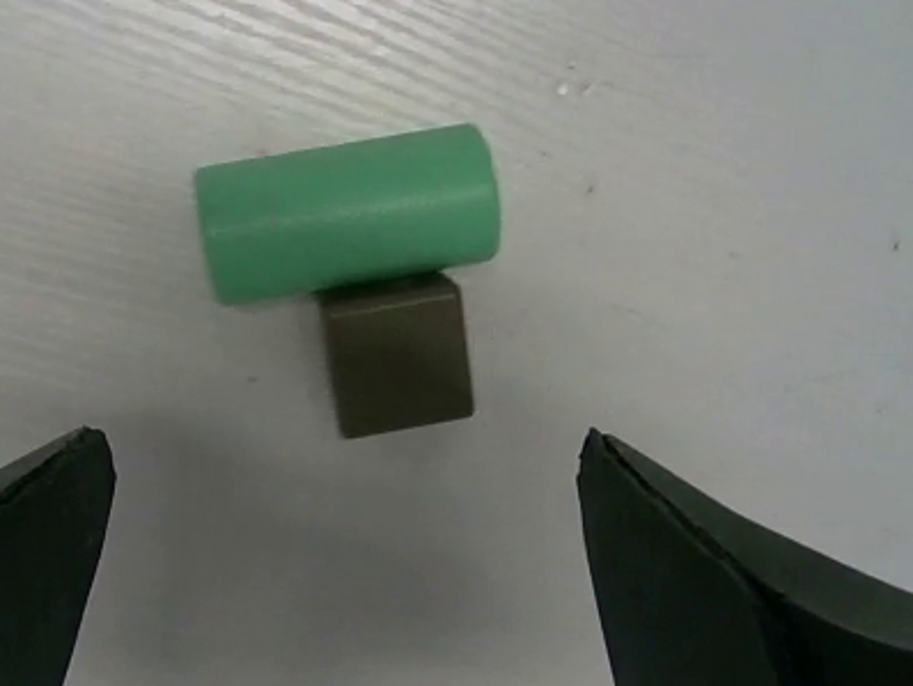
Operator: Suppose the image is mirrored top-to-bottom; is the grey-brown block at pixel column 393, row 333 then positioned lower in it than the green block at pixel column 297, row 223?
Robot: no
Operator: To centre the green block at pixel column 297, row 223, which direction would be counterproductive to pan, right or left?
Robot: right
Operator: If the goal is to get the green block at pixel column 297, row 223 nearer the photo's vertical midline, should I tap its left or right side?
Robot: left
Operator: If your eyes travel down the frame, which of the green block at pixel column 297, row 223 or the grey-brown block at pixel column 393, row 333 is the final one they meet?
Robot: the grey-brown block
